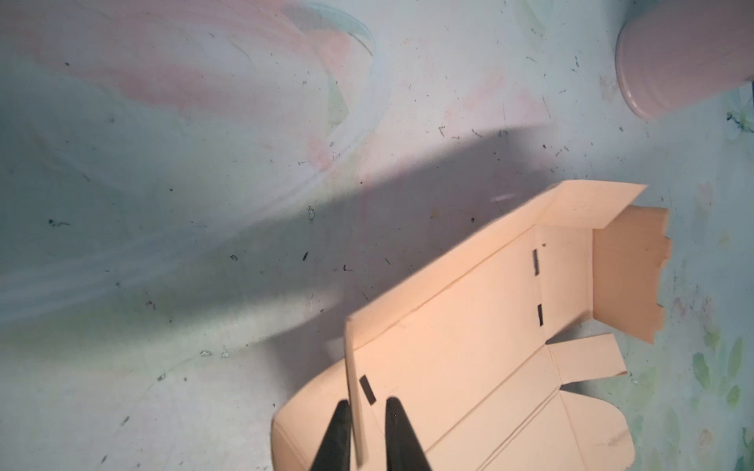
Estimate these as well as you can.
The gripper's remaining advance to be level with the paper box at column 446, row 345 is 6.7 cm.
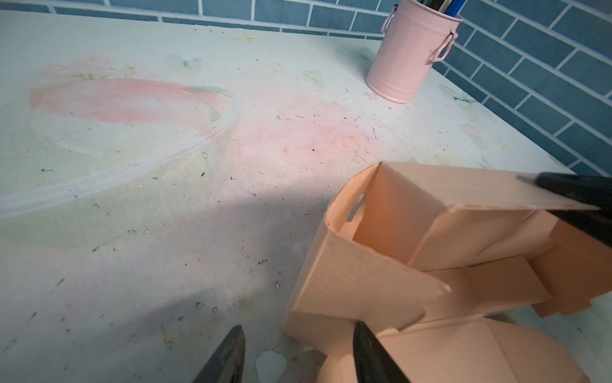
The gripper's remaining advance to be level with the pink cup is 32.1 cm.
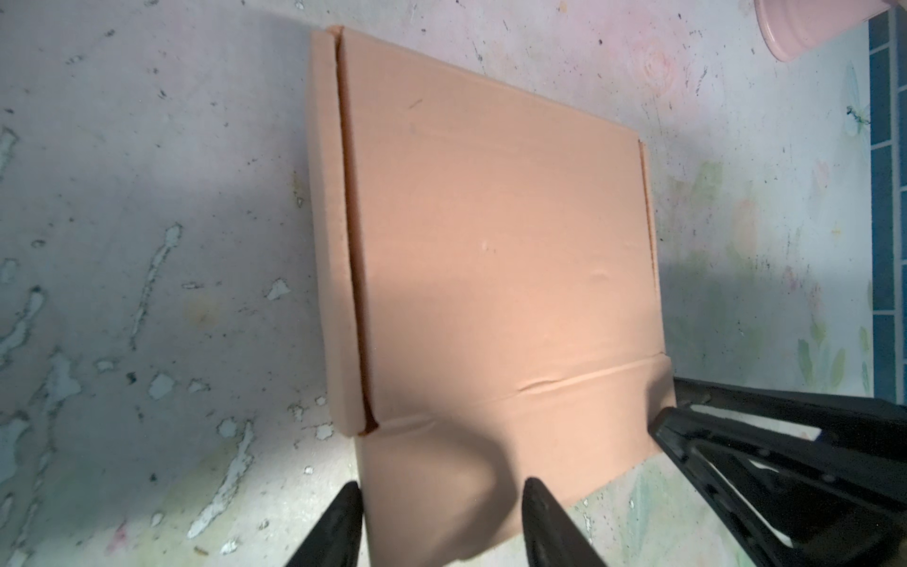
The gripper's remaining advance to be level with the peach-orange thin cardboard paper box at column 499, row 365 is 2.2 cm.
